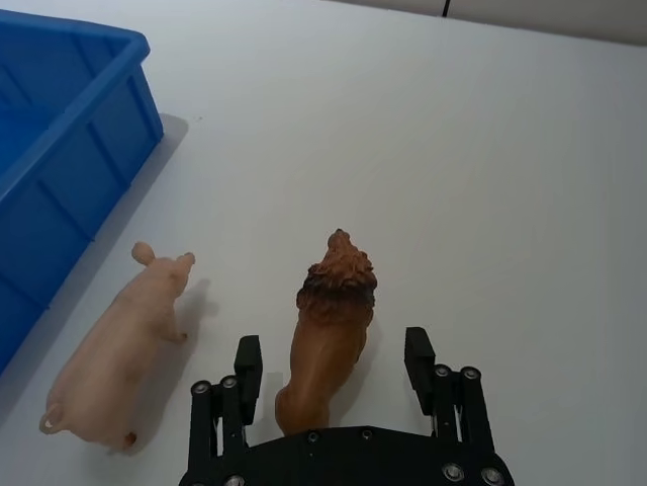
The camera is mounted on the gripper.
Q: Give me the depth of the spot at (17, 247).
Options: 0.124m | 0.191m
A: 0.191m
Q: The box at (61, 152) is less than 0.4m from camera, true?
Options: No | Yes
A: Yes
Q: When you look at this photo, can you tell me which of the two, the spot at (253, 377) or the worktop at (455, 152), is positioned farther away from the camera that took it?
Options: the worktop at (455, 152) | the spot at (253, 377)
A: the worktop at (455, 152)
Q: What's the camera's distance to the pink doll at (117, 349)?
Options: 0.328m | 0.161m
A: 0.161m
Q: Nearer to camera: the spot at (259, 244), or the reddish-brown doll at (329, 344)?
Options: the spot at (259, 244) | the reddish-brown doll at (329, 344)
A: the reddish-brown doll at (329, 344)
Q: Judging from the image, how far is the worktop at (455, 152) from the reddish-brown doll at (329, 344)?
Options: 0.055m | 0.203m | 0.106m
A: 0.203m
